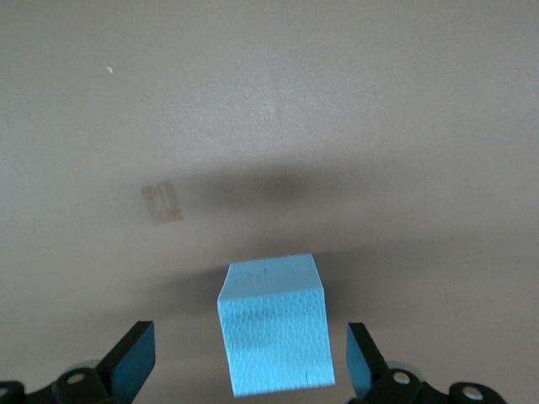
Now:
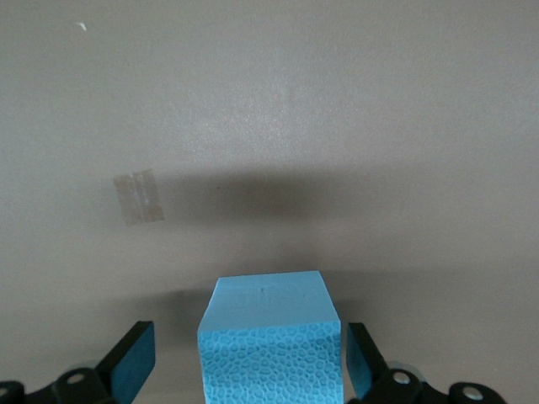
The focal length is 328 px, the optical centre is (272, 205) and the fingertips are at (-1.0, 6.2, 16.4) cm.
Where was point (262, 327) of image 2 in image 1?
[264, 296]
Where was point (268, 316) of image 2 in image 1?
[270, 287]
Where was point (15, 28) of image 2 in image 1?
[59, 76]
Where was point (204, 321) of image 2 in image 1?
[221, 294]
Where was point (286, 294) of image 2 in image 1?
[286, 270]
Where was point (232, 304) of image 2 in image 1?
[242, 281]
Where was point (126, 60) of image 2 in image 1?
[145, 93]
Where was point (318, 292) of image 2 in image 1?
[309, 269]
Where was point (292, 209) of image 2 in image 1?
[289, 199]
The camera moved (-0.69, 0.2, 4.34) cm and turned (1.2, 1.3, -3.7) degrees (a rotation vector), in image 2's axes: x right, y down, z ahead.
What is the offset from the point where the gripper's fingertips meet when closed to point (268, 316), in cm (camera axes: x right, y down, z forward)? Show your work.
Match in image 1: (270, 287)
Lens distortion: small
With the camera's turn undone = (270, 287) rotated by (-1.2, -1.3, 3.7) degrees = (257, 294)
Shift in y = 294 - 316 = -22 px
Pixels from centre = 294 - 205 = 89 px
Depth = (focal length × move down - pixels from centre × move ahead) / shift = (328 × 0.2 - 89 × 4.34) / (-22) = (65.6 - 386.26) / (-22) = -320.66 / (-22) = 14.6 cm
Right of the camera = (x - centre x) × depth / focal length = (268 - 272) × 14.6 / 328 = -0.2 cm
Down from the camera = (y - centre y) × depth / focal length = (316 - 205) × 14.6 / 328 = 4.9 cm
From the fingertips = (right, down, depth) - fingertips = (-0.2, 4.9, 14.6) - (-1.0, 6.2, 16.4) = (0.8, -1.3, -1.8) cm
If I closed now, would that point be between the fingertips? maybe
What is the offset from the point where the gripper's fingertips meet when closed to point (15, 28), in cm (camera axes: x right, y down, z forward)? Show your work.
Match in image 1: (59, 76)
Lens distortion: small
With the camera's turn undone = (59, 76) rotated by (-1.2, -1.3, 3.7) degrees = (59, 68)
Shift in x = 59 - 15 = 44 px
Pixels from centre = 59 - 272 = -213 px
Depth = (focal length × move right - pixels from centre × move ahead) / shift = (328 × (-0.69) - (-213) × 4.34) / 44 = (-226.32 - (-924.42)) / 44 = 698.1 / 44 = 15.9 cm
Right of the camera = (x - centre x) × depth / focal length = (15 - 272) × 15.9 / 328 = -12.5 cm
Down from the camera = (y - centre y) × depth / focal length = (28 - 205) × 15.9 / 328 = -8.6 cm
From the fingertips = (right, down, depth) - fingertips = (-12.5, -8.6, 15.9) - (-1.0, 6.2, 16.4) = (-11.5, -14.8, -0.5) cm
If I closed now, would that point be between the fingertips? no
